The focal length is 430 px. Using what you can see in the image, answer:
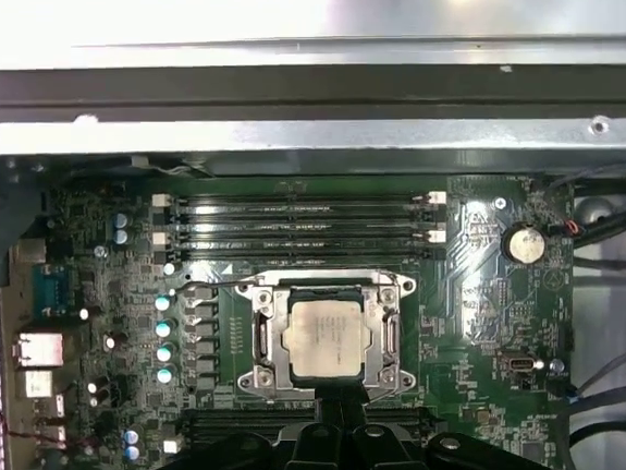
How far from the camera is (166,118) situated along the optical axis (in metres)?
0.10

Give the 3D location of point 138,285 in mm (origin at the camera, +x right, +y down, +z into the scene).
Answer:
(-102, 29, 251)

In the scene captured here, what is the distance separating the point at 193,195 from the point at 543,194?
20.2cm

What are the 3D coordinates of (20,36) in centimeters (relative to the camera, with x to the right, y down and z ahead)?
(-17.7, -12.0, 25.8)

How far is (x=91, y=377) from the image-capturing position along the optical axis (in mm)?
252

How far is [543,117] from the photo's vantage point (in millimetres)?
98

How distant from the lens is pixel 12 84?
97 millimetres

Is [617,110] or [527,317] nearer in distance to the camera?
[617,110]

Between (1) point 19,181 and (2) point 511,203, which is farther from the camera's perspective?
(2) point 511,203

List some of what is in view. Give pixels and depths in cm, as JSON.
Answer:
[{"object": "cpu", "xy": [328, 337], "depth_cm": 24.3}]

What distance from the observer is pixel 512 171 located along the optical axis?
0.24m

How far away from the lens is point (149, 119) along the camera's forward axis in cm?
9.7

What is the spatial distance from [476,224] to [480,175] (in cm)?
2.8

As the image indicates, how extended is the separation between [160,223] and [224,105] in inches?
5.93

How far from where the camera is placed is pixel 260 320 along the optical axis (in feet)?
0.81

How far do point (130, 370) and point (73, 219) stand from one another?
9.4cm

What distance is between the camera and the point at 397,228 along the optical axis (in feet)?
0.81

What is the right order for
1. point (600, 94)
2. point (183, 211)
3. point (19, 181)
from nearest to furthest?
point (600, 94) → point (19, 181) → point (183, 211)
